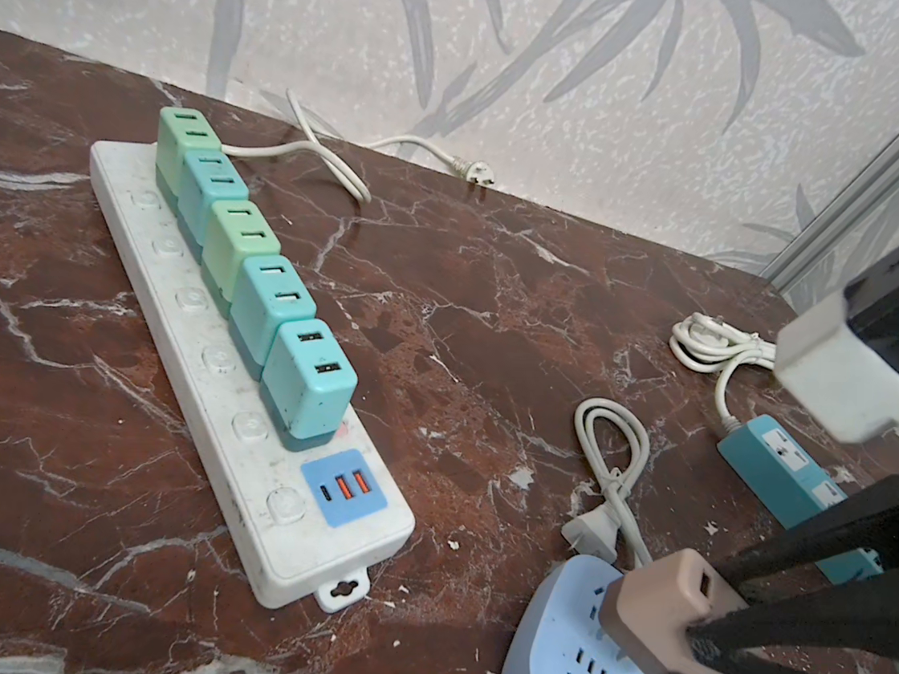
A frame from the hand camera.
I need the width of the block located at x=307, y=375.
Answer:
Approximately 0.041 metres.
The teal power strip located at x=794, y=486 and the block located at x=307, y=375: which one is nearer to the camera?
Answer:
The block.
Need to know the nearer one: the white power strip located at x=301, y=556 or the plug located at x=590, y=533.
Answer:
The white power strip.
